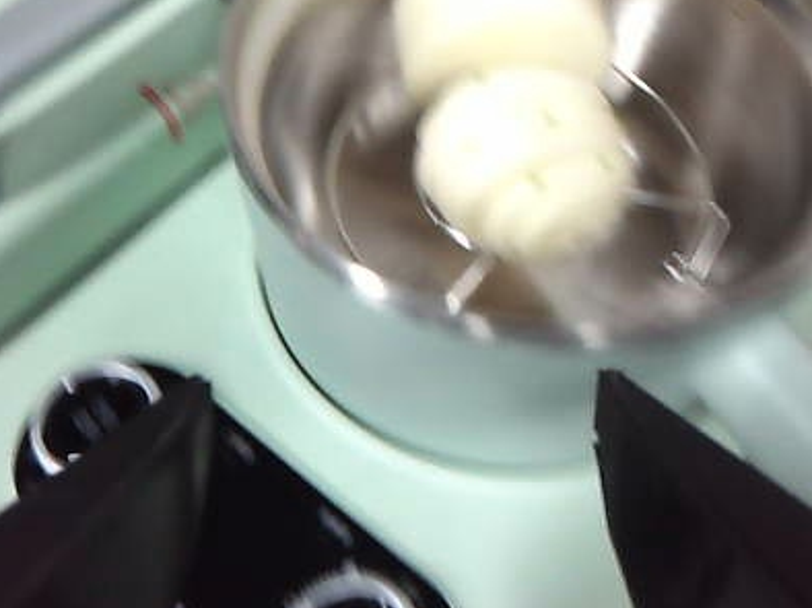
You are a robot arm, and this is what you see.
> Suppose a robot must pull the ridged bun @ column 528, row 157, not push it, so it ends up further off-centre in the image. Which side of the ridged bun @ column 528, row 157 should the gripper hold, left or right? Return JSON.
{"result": "right"}
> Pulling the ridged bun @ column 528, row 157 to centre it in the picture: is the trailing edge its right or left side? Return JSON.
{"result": "right"}
